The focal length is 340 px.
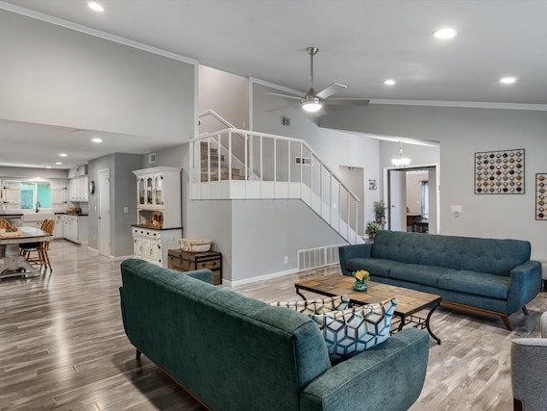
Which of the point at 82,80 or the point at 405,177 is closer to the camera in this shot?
the point at 82,80

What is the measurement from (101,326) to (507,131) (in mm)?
6489

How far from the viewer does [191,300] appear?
201 centimetres

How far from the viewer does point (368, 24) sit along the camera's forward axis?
378 centimetres

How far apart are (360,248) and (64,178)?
35.3 ft

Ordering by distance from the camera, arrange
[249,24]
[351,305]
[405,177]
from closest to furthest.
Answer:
[351,305]
[249,24]
[405,177]

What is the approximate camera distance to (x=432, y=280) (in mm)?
4175

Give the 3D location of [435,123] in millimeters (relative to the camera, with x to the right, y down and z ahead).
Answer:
(2991, -1503, 6312)

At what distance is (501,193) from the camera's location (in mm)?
5640

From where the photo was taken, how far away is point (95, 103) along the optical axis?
5.11 meters

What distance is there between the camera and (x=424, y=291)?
426 cm

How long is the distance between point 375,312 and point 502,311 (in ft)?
8.74

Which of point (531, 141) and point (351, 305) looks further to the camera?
point (531, 141)

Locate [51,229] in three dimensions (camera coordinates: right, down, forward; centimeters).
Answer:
(-449, 49, 696)

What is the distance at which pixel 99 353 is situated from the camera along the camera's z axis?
3.13 m

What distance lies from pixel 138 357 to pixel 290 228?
3716mm

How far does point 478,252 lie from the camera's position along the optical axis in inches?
172

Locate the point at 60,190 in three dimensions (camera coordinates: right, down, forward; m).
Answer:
(-7.48, -0.54, 12.08)

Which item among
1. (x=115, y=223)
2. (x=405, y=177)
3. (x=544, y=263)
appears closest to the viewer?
(x=544, y=263)

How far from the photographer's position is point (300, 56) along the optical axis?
17.3ft

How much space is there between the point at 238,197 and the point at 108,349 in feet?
9.46

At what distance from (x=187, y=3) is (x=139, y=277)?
3.15 meters

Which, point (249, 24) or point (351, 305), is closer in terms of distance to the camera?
point (351, 305)
